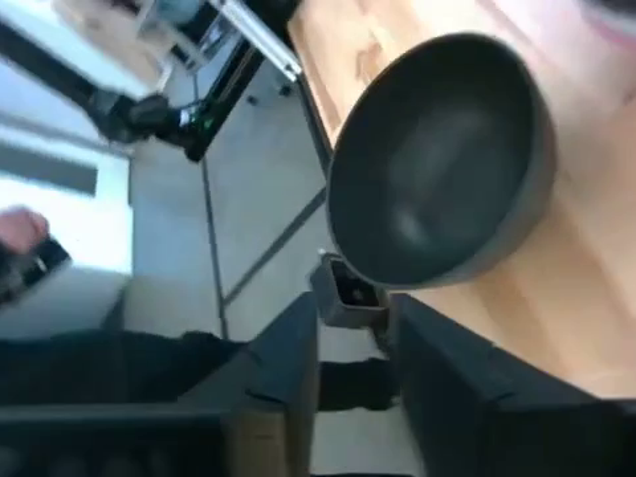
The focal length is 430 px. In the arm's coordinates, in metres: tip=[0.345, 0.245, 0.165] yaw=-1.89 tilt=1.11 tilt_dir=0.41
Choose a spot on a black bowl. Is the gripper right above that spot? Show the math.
Black bowl: at (439, 159)
Where the gripper would land: (630, 353)
Error right in the image ≈ -0.082 m
Error up in the image ≈ 0.137 m
Image right, in the arm's axes = (cos(yaw), sin(yaw)) = (cos(-1.89), sin(-1.89)) = (-0.314, -0.949)
Image up, in the arm's axes = (-sin(yaw), cos(yaw)) = (0.949, -0.314)
Move = error right * image right + error up * image up = -0.082 * (-0.314, -0.949) + 0.137 * (0.949, -0.314) = (0.156, 0.035) m
Target = tip + move = (0.345, 0.245) + (0.156, 0.035) = (0.501, 0.280) m
Length of the move = sqrt(0.156^2 + 0.035^2) = 0.160 m
Lined up (within 0.02 m)? 0.160 >= 0.02, so no
